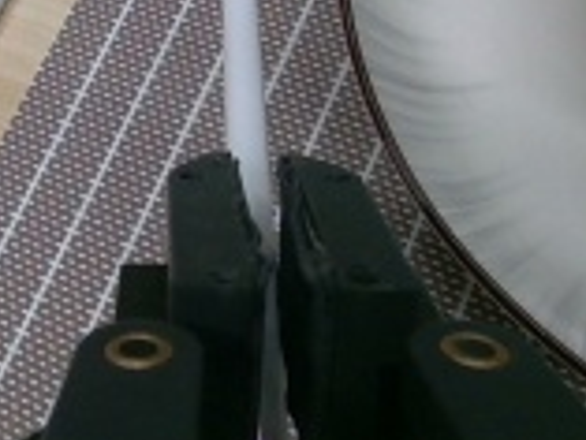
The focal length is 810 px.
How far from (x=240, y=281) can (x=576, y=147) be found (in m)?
0.098

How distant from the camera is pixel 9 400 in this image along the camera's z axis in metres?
0.155

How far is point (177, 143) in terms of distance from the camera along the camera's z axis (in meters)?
0.168

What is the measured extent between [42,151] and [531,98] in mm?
99

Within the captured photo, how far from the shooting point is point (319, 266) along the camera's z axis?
8.1 cm

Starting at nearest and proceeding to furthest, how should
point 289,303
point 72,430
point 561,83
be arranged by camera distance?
point 72,430 → point 289,303 → point 561,83

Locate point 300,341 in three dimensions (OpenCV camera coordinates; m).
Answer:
(0.000, 0.012, 0.084)

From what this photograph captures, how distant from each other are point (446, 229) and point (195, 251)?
0.058 m

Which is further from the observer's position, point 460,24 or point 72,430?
point 460,24

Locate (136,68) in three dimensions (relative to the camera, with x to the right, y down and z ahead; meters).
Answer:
(-0.034, -0.033, 0.173)

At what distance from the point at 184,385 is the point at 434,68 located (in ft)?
0.341

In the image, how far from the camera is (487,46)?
0.526 ft

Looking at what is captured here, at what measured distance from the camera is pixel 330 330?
0.076 metres

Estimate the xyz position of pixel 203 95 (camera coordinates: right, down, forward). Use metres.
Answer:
(-0.019, -0.027, 0.171)

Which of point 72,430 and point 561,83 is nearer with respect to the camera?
point 72,430

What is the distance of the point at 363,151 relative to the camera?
16.6cm

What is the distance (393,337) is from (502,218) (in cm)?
7.4

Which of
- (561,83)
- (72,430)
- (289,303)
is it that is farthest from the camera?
(561,83)

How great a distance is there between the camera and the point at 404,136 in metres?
0.136

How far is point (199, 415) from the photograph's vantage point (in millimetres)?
64

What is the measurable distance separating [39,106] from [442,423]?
0.432 feet

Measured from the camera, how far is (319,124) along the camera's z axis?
0.168m

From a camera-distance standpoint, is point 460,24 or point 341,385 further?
point 460,24
